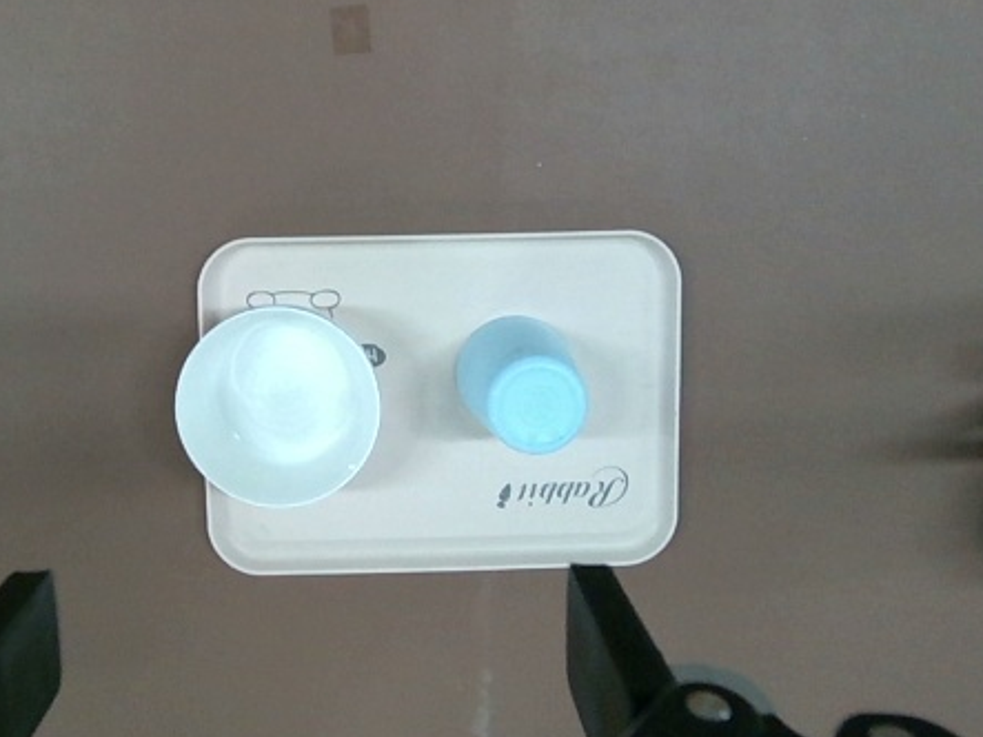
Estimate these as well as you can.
As the crow flies, the light blue cup @ column 520, row 380 to the tray @ column 444, row 498 is 13.4 cm.
The real-world width of the white bowl @ column 278, row 387 is close to 11.9 cm.
As far as I can tell, the white bowl @ column 278, row 387 is 54.0 cm from the camera.
